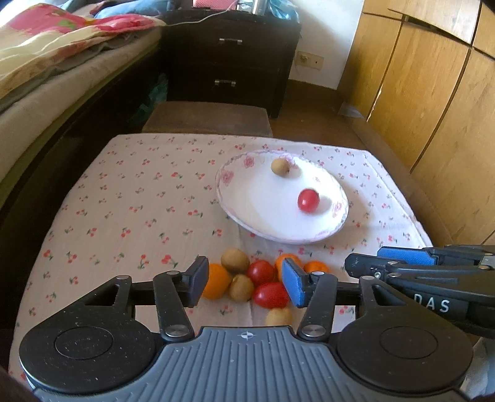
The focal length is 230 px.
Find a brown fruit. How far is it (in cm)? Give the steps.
Location: (241, 289)
Endpoints: (236, 301), (246, 276)
Apparent size = sqrt((246 - 236)^2 + (301 - 276)^2) = 27 px
Actual size: about 2.7 cm
Distance = focal length * actual size / apparent size = 230 * 2.7 / 27 = 23.0 cm
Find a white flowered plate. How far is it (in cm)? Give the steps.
Location: (258, 198)
Endpoints: (215, 178), (347, 215)
Apparent size = sqrt((347 - 215)^2 + (215 - 178)^2) = 137 px
Actual size: about 18.1 cm
Distance = focal length * actual size / apparent size = 230 * 18.1 / 137 = 30.4 cm
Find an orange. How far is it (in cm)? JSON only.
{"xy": [219, 278], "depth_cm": 21.0}
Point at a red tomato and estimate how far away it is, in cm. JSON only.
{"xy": [272, 295], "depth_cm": 21.0}
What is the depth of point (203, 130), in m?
0.444
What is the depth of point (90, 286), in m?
0.195
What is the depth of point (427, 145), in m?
0.649
